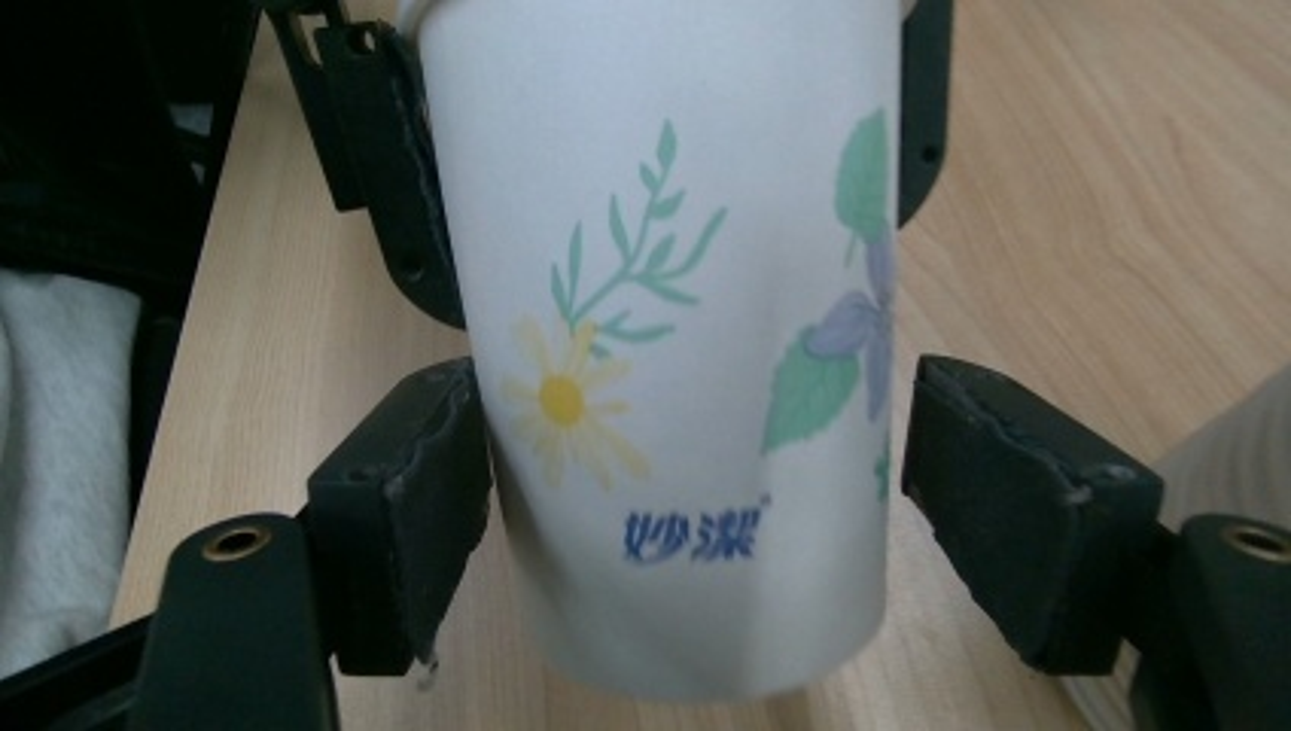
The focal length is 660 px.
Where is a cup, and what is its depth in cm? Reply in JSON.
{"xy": [671, 379], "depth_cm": 7.0}
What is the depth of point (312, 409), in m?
0.207
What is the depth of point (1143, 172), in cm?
21.8
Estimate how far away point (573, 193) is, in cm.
6.6
